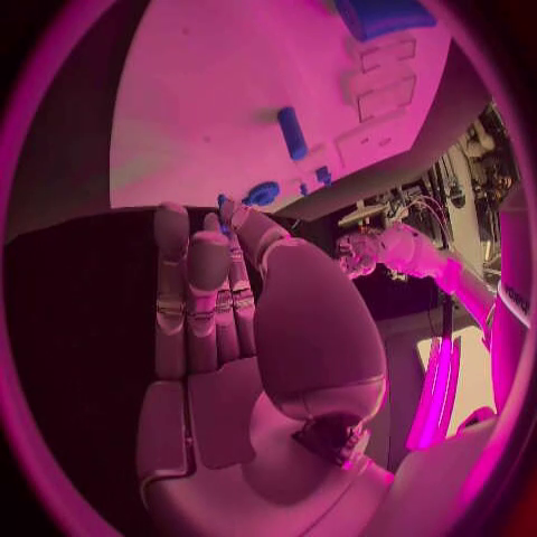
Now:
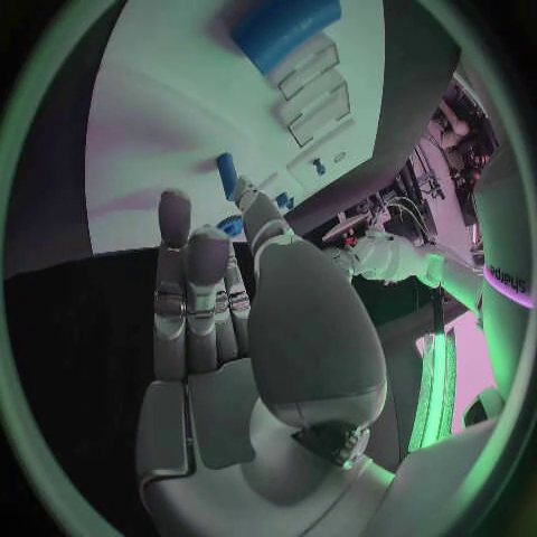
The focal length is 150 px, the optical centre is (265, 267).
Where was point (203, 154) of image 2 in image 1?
[265, 103]
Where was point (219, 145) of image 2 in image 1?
[288, 97]
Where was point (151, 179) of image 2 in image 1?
[200, 119]
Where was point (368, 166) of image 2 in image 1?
[405, 157]
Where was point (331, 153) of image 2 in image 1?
[380, 136]
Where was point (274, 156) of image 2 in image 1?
[330, 125]
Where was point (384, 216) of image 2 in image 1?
[403, 211]
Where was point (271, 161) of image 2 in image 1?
[325, 130]
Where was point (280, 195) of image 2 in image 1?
[321, 167]
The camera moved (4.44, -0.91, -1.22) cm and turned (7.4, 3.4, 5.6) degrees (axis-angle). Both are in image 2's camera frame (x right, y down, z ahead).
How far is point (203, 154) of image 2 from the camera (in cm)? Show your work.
Match in image 1: (265, 103)
Lens distortion: too large to triangulate
Depth by eye ≈ 12.5 cm
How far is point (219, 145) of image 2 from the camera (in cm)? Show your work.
Match in image 1: (288, 97)
Lens distortion: too large to triangulate
Depth by eye ≈ 12.6 cm
